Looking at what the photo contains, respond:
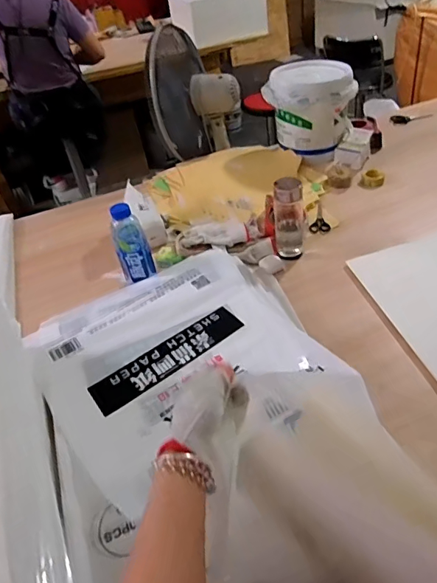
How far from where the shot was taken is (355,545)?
43.7cm

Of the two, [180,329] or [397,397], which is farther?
[180,329]

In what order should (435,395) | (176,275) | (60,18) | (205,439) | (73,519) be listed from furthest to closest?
(60,18), (176,275), (435,395), (73,519), (205,439)

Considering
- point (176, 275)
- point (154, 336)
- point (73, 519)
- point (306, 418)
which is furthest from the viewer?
point (176, 275)

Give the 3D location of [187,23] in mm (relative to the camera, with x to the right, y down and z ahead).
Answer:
(-173, -1514, 2413)

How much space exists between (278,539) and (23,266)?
87.7 cm

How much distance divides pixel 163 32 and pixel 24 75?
781mm

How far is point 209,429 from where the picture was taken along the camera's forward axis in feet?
1.556

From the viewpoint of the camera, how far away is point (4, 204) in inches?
97.41

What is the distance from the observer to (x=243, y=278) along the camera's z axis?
2.909 ft

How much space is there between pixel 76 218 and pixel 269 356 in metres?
0.768

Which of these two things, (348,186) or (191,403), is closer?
(191,403)

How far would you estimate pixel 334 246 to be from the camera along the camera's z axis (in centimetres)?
103.0

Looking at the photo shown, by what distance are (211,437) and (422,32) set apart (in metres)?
2.157

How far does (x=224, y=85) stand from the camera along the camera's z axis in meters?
1.353

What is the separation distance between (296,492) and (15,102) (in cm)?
198.4

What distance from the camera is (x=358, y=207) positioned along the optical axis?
1.131 m

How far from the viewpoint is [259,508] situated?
52.9 cm

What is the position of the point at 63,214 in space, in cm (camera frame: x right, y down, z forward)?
(-43.5, -22.1, 127.1)

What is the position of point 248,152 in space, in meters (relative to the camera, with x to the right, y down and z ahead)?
(0.099, -0.448, 1.385)

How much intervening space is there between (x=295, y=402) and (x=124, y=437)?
277mm

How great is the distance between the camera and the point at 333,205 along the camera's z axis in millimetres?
1138

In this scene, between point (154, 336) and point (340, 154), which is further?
point (340, 154)
